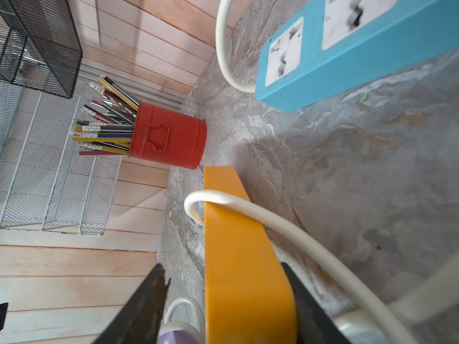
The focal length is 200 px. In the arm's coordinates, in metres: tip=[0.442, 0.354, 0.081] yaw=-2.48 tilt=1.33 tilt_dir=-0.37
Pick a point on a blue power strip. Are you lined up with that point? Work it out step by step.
Blue power strip: pixel (442, 12)
Spot straight below the gripper: (319, 278)
Error right in the image: about 0.096 m
Error up in the image: about 0.072 m
Image right, in the arm's axes = (cos(yaw), sin(yaw)) = (cos(-2.48), sin(-2.48)) = (-0.789, -0.614)
Image up, in the arm's axes = (-sin(yaw), cos(yaw)) = (0.614, -0.789)
Move = error right * image right + error up * image up = 0.096 * (-0.789, -0.614) + 0.072 * (0.614, -0.789) = (-0.032, -0.116) m
New position = tip + move = (0.442, 0.354) + (-0.032, -0.116) = (0.410, 0.238) m
Length of the move = sqrt((-0.032)^2 + (-0.116)^2) = 0.120 m
Lined up (within 0.02 m)? 0.120 >= 0.02, so no
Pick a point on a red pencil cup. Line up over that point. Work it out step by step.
Red pencil cup: pixel (168, 140)
Spot straight below the gripper: (319, 278)
Error right in the image: about -0.178 m
Error up in the image: about 0.179 m
Image right, in the arm's axes = (cos(yaw), sin(yaw)) = (cos(-2.48), sin(-2.48)) = (-0.789, -0.614)
Image up, in the arm's axes = (-sin(yaw), cos(yaw)) = (0.614, -0.789)
Move = error right * image right + error up * image up = -0.178 * (-0.789, -0.614) + 0.179 * (0.614, -0.789) = (0.250, -0.032) m
New position = tip + move = (0.442, 0.354) + (0.250, -0.032) = (0.692, 0.322) m
Length of the move = sqrt(0.250^2 + (-0.032)^2) = 0.252 m
Lined up before the move (within 0.02 m)? 0.252 >= 0.02, so no
